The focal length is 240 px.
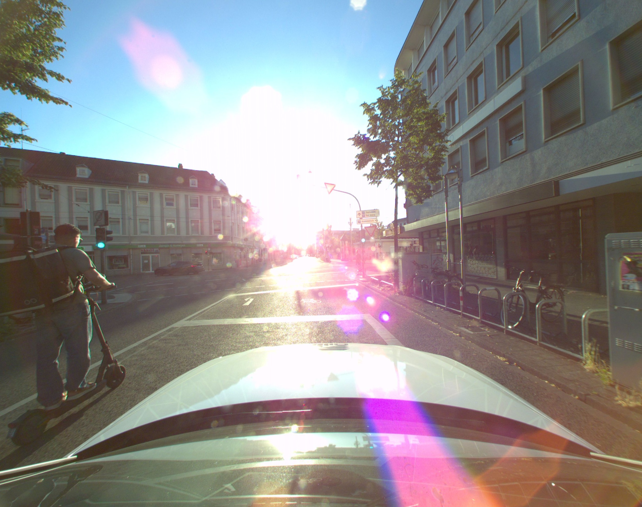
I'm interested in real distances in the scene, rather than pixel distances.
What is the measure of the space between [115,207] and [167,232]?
20.2 ft

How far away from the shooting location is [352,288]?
10.9 metres

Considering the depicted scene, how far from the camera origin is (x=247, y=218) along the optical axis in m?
46.9

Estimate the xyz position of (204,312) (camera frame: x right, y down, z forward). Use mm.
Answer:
(-3438, 1692, 6845)

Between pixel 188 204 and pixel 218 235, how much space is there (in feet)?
18.6

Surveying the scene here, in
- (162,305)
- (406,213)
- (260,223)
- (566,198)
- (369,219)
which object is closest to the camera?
(566,198)

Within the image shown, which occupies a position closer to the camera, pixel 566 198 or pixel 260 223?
pixel 566 198

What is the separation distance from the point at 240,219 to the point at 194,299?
34736 mm

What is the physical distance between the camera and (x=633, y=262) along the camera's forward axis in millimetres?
2416

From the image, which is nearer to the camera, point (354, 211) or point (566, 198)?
point (566, 198)

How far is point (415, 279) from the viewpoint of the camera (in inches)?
328

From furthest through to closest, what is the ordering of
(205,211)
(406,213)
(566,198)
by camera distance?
(205,211) > (406,213) > (566,198)

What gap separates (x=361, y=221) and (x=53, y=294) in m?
14.5

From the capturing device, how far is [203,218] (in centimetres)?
3421

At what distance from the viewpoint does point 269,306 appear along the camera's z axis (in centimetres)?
734

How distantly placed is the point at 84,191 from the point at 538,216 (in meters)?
43.0

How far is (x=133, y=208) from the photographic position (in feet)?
100

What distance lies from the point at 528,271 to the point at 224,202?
1460 inches

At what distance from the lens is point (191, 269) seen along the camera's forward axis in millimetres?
23847

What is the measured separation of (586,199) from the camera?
23.1ft

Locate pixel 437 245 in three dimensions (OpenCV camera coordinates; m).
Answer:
(10.06, -0.59, 21.68)

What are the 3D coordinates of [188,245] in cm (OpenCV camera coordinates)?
(-1877, -90, 3282)
